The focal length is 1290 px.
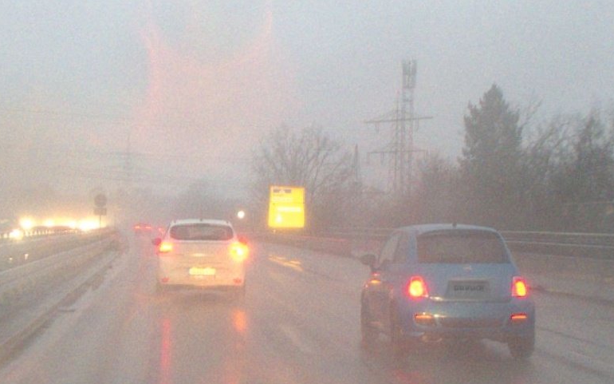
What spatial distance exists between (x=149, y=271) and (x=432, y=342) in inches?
402

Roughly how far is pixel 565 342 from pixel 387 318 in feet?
6.20

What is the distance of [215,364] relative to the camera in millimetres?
23221

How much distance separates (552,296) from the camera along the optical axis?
14.1m

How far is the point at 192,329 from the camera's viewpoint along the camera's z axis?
23201 millimetres

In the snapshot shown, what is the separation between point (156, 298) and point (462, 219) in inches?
405

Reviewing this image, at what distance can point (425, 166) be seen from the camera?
14.1 metres

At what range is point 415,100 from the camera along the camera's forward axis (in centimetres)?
1393

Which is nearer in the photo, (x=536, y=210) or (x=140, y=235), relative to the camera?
(x=536, y=210)

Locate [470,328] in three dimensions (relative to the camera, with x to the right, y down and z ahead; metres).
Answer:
(1.73, 1.38, 13.81)

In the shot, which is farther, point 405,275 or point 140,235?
point 140,235

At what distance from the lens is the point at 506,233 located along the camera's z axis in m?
14.1

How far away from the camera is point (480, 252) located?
13.9 m

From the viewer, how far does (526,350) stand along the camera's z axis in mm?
13864

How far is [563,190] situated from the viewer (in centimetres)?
1411

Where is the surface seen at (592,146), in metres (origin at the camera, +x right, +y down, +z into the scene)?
(3.02, -0.45, 13.99)

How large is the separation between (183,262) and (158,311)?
0.97m

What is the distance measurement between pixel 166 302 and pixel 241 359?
1681mm

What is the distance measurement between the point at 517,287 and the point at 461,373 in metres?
1.06

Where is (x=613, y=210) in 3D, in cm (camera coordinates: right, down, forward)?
(323, 19, 1393)

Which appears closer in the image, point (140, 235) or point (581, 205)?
point (581, 205)
